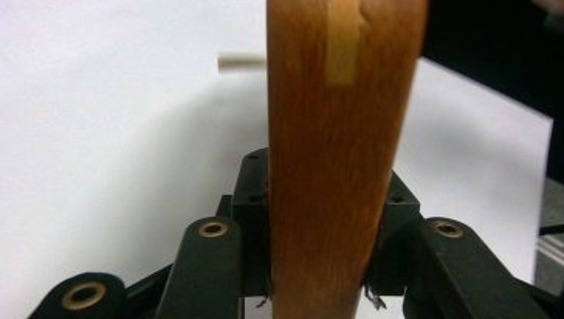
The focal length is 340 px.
**Find the depth of the spot at pixel (x=192, y=248). Measure in centimetres. A rough figure will do.**
I'd say 7 centimetres.

**Find the distance between the spot at pixel (x=73, y=219) and the spot at pixel (x=261, y=310). Measure in centimetres. A rough figure will do.**
Roughly 11 centimetres.

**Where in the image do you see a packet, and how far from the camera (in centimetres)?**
This photo doesn't show any packet.

